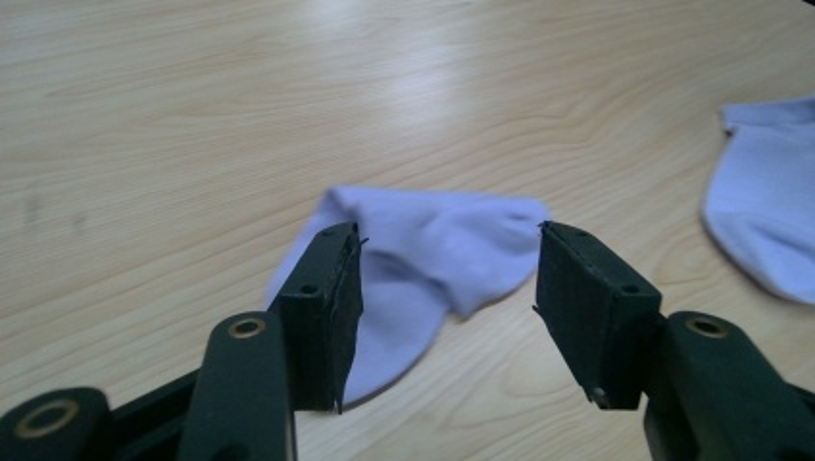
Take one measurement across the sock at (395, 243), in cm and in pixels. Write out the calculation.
Actual size ≈ 7.4 cm
Edges: (352, 187), (447, 311)
Size in the image = √((447 − 352)² + (311 − 187)²) = 156 px
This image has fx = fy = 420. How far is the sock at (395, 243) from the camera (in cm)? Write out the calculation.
Distance from the camera = focal length × actual size ÷ size in the image = 420 × 7.4 ÷ 156 = 19.9 cm
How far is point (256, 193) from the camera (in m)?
0.226
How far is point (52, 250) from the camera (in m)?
0.198
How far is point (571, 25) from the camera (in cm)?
35.4
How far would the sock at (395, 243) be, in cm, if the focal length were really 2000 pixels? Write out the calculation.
Distance from the camera = focal length × actual size ÷ size in the image = 2000 × 7.4 ÷ 156 = 94.9 cm
